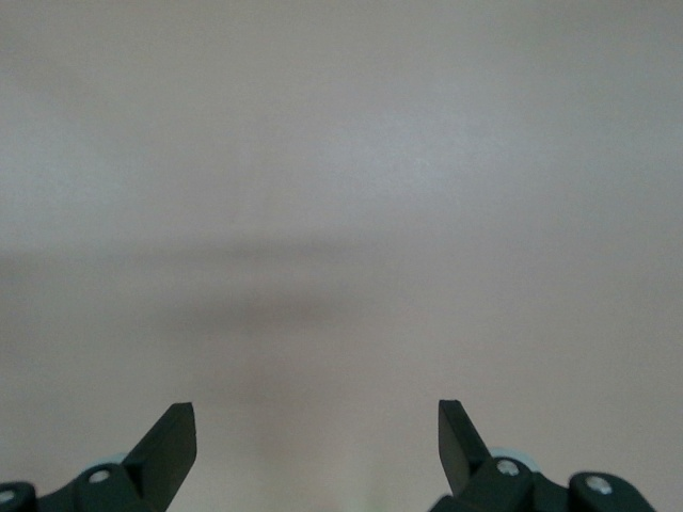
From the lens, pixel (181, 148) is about 61.5 centimetres away.
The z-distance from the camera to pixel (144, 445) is 11.9 centimetres.
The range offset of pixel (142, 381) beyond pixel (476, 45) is 9.4 centimetres.
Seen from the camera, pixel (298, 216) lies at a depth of 62.6 centimetres.
